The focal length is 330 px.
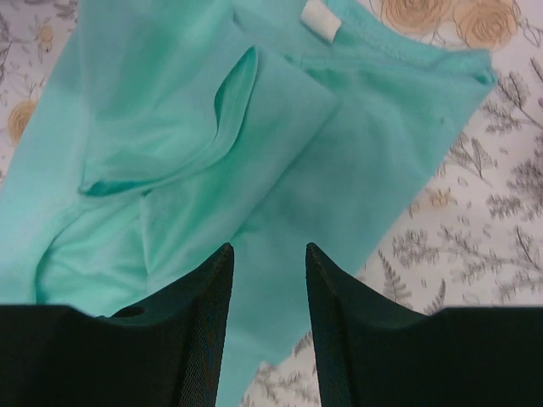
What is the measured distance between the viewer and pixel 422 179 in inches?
7.82

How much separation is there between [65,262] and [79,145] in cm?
9.0

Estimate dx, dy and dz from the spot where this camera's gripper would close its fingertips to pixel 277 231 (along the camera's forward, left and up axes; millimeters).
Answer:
(73, -5, 3)

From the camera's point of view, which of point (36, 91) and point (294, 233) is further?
point (36, 91)

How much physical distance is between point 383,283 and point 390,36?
152mm

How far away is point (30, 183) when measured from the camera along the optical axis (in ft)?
0.85

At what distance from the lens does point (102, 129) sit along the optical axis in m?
0.22

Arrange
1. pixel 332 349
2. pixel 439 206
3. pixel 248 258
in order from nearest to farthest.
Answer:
1. pixel 332 349
2. pixel 439 206
3. pixel 248 258

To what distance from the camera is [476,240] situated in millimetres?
201

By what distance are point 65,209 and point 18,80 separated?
0.11m

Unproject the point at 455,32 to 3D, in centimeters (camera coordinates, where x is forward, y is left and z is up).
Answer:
(18.6, -10.4, 9.9)

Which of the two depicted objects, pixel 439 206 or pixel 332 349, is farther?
pixel 439 206

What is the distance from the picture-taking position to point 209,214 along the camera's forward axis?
212 mm

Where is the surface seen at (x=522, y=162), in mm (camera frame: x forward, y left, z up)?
(189, -143, 26)

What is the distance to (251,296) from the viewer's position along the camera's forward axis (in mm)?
226

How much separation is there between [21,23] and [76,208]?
147 mm

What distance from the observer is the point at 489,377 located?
0.03 metres

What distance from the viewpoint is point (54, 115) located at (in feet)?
0.82

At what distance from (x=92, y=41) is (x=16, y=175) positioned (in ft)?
0.43

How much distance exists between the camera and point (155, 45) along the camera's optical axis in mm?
214

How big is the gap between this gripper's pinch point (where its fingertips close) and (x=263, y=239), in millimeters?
74

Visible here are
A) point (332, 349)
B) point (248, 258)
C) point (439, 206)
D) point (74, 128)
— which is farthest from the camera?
point (74, 128)

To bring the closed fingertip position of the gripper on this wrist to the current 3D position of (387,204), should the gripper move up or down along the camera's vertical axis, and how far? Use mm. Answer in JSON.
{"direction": "up", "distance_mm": 21}

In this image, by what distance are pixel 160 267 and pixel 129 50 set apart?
0.463 ft

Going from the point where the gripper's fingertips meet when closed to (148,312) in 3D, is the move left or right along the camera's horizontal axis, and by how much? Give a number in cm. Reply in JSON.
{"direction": "left", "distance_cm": 2.6}

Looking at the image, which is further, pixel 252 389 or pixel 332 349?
pixel 252 389

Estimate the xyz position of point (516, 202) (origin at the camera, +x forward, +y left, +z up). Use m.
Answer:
(0.192, -0.143, 0.003)
